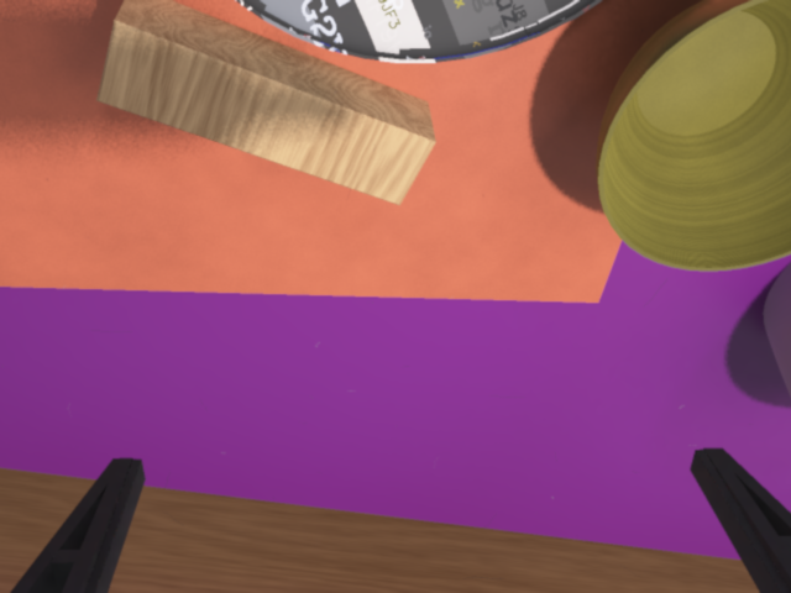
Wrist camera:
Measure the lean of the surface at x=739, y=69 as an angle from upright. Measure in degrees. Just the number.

90

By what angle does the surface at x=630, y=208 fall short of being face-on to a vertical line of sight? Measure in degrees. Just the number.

67

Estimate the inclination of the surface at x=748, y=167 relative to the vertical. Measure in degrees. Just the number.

33

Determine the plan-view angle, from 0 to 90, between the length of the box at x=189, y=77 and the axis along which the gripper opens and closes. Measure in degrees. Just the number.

24

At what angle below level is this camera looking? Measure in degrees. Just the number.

47

